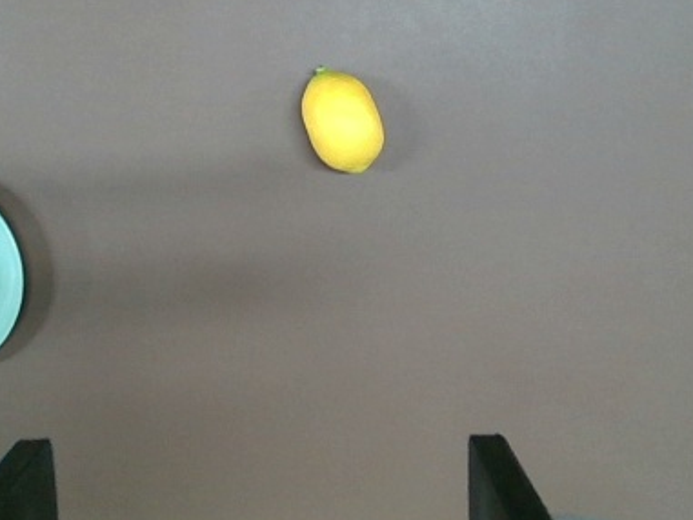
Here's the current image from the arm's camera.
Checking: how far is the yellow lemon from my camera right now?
Around 561 millimetres
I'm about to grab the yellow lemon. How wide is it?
Around 57 millimetres
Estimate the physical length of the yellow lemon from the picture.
Around 90 millimetres
